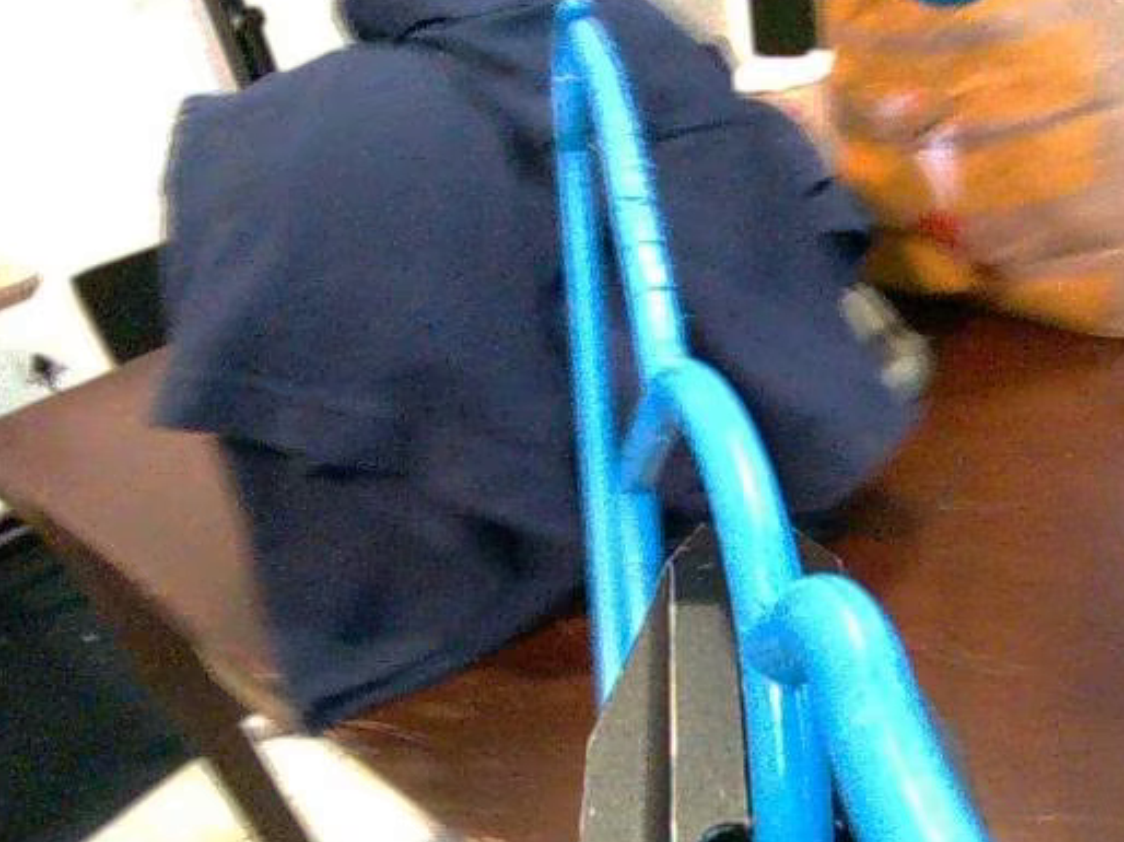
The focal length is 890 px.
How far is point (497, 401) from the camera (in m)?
0.306
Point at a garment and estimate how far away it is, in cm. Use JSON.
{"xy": [364, 259], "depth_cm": 30.8}
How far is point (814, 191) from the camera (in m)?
0.382
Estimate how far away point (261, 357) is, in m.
0.306
